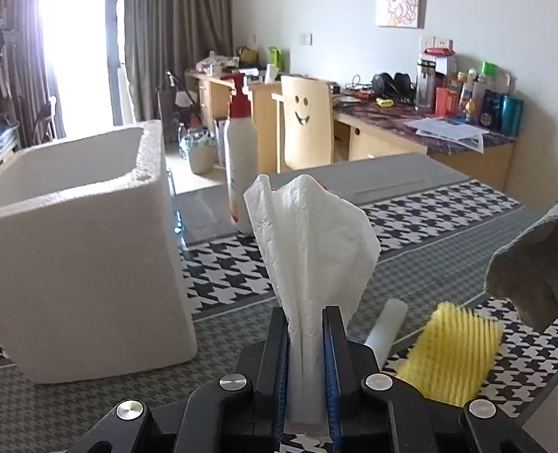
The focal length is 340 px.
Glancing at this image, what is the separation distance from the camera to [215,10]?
10.253 feet

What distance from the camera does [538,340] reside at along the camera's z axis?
24.9 cm

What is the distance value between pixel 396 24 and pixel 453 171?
46.21 inches

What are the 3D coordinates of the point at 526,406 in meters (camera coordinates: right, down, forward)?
(0.200, 0.149, 0.191)

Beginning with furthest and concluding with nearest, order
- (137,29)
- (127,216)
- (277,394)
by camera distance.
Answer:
(137,29), (127,216), (277,394)

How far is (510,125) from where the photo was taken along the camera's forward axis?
98.2cm

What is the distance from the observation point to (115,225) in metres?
0.182

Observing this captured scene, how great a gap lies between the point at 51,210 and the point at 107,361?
13.4cm

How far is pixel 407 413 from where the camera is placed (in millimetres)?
60

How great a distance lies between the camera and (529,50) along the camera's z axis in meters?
0.846

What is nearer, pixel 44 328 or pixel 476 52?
pixel 44 328

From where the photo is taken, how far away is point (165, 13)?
2936mm

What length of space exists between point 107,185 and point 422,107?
1322 mm

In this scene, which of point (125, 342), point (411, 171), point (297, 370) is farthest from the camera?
point (411, 171)

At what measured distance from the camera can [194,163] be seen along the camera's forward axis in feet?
8.480

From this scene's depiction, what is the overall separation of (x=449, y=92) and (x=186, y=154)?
2.008 meters

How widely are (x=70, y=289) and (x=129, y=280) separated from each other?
4.3cm

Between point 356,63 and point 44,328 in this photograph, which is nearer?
point 44,328

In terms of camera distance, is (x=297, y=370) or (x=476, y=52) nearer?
(x=297, y=370)

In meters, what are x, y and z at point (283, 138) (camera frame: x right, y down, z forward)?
(0.017, -0.421, 1.580)

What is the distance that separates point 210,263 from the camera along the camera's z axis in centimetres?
38.2

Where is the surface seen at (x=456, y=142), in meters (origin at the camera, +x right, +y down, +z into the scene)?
(0.492, -0.237, 0.831)

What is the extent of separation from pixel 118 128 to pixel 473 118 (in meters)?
1.201
